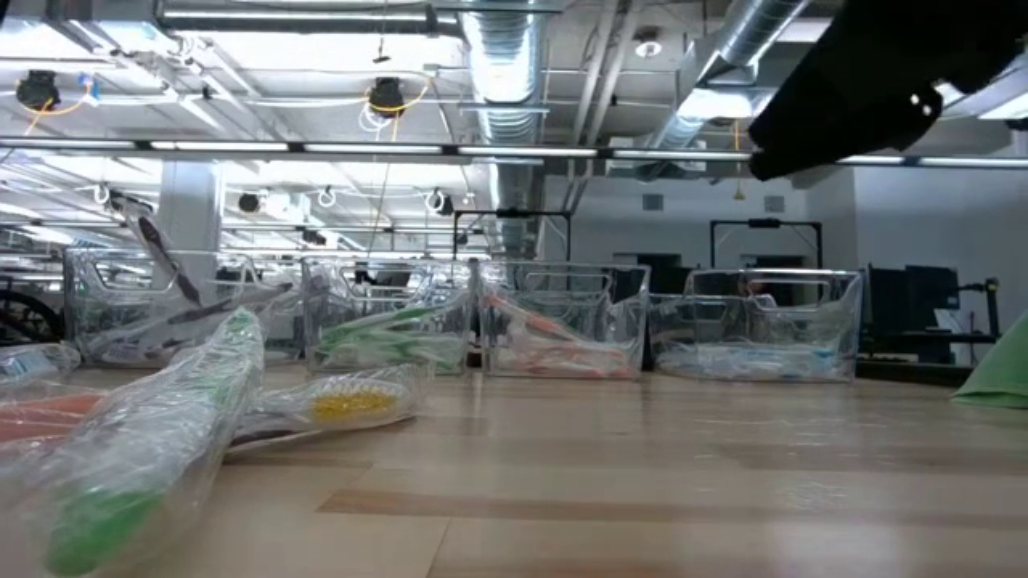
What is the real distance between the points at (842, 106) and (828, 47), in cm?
2.5
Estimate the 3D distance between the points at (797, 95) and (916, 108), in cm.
12.3
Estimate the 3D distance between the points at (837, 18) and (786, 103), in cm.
3.4
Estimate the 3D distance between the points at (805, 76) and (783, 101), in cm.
1.2
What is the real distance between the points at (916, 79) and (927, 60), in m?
0.008
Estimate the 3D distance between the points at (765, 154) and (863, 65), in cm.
7.0
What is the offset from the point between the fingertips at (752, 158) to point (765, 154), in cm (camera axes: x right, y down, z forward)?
1.5, -0.6, 1.9
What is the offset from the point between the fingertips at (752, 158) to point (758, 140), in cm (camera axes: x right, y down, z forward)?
-0.9, -0.1, -2.6
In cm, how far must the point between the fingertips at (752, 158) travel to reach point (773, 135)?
3.0
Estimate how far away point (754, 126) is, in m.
0.228
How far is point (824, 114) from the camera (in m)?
0.212
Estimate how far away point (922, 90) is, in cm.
27.3
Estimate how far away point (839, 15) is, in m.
0.205
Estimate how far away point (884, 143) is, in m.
0.268
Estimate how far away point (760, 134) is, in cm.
22.7
